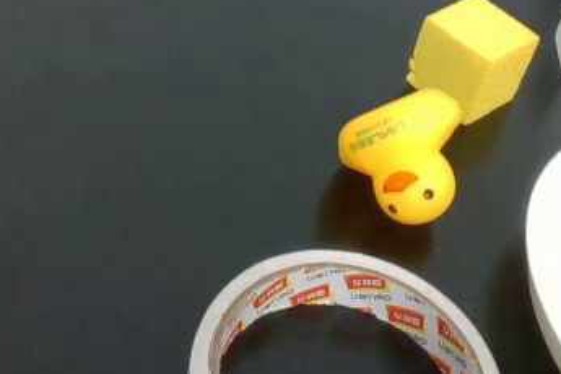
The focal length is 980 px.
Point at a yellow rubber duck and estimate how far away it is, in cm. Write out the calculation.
Position in the image: (392, 145)
Edges: (387, 105), (437, 214)
Size in pixels = √((437 - 387)² + (214 - 105)²) = 120 px
Actual size ≈ 4.7 cm
Distance from the camera = focal length × actual size / size in pixels = 980 × 4.7 / 120 = 38.4 cm
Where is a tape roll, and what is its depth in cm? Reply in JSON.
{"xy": [353, 280], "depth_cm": 32.8}
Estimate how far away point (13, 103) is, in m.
0.384
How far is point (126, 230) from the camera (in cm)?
34.6
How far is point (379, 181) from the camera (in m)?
0.371
